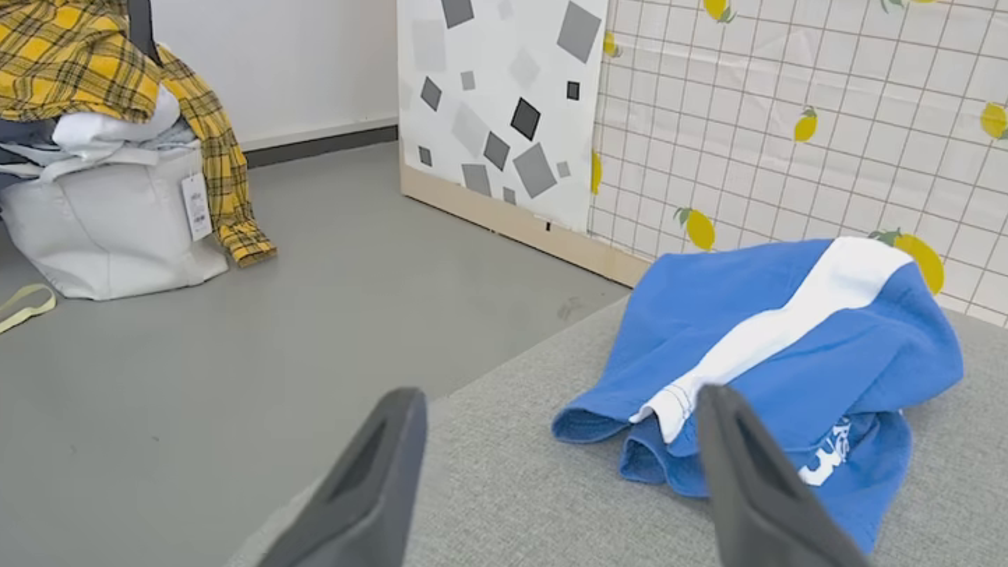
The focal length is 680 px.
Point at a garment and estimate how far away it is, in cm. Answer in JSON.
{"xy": [772, 358], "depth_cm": 32.8}
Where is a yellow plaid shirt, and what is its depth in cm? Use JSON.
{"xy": [60, 49], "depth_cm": 94.8}
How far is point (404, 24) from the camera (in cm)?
137.2
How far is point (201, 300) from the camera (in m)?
1.199
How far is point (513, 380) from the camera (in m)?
0.399
